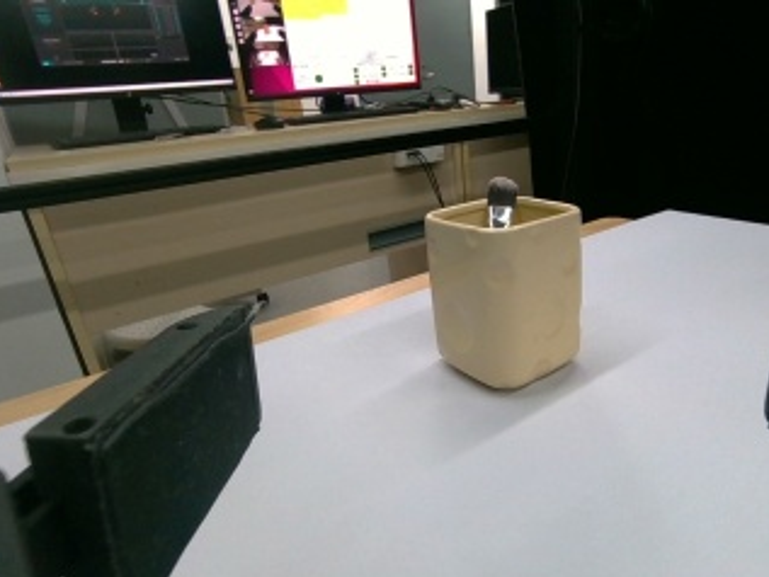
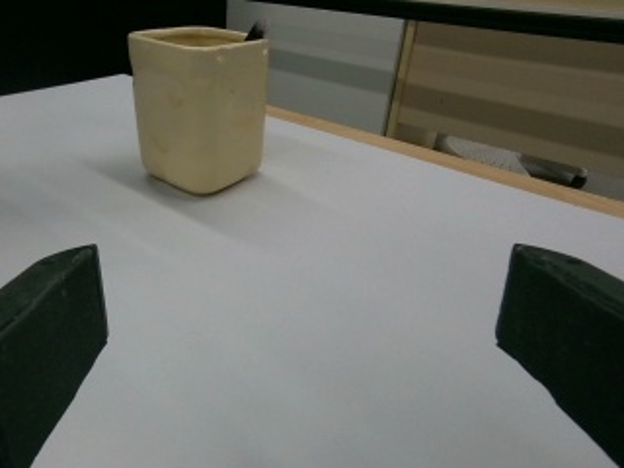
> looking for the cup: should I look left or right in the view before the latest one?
right
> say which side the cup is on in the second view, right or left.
left
